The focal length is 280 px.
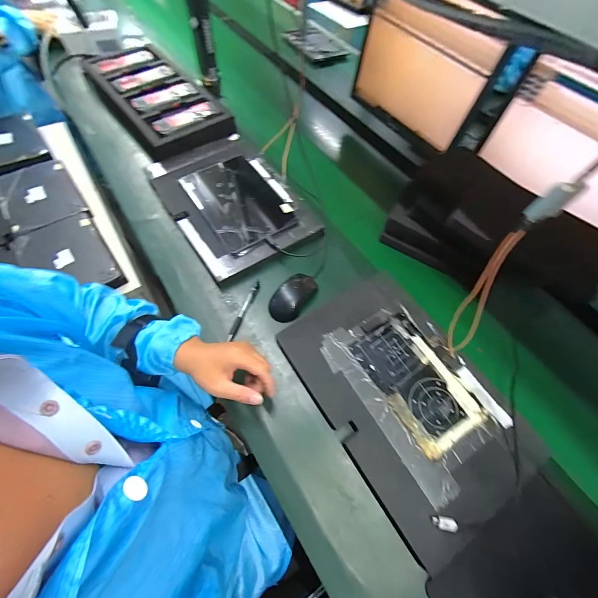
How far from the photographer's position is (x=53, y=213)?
0.71m

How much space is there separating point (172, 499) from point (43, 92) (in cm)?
138.8

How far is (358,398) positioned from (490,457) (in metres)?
0.20

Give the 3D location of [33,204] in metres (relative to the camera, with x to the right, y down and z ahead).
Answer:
(-0.680, -0.243, 0.724)

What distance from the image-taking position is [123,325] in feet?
1.35

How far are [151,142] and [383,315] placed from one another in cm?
64.7

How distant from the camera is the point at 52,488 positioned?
205 millimetres

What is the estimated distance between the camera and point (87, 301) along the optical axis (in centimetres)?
40.4

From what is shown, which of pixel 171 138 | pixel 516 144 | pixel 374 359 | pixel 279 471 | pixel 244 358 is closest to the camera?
pixel 244 358

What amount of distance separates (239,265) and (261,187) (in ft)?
0.68

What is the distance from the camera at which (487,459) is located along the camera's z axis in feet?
1.37

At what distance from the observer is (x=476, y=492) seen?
1.304 ft

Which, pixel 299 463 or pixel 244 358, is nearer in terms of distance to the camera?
pixel 244 358

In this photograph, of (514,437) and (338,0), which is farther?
(338,0)

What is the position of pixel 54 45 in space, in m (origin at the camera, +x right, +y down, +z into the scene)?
(-0.721, -0.749, 0.836)

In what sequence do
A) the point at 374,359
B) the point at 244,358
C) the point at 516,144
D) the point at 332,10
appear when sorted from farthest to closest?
1. the point at 332,10
2. the point at 516,144
3. the point at 374,359
4. the point at 244,358

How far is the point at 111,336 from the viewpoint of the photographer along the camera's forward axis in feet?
1.30

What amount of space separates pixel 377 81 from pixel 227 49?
686mm

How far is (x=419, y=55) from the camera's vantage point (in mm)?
638

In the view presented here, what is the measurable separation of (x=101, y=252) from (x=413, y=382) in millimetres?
749

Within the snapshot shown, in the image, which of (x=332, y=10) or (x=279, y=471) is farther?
(x=332, y=10)

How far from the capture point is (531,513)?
0.39m

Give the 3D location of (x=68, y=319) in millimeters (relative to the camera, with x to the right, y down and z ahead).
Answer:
(-298, 27, 366)
